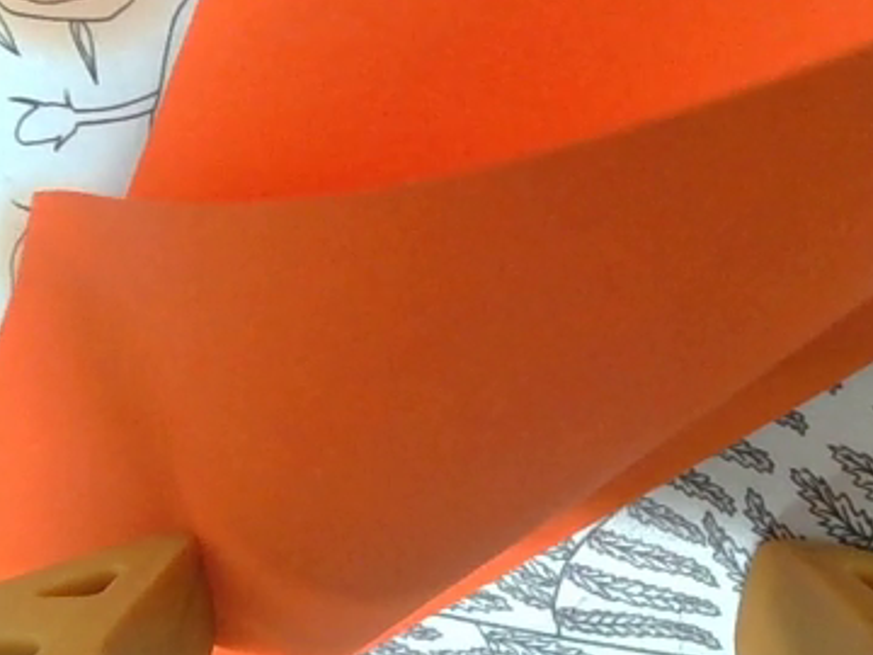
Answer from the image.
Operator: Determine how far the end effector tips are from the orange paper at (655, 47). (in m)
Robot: 0.054 metres.
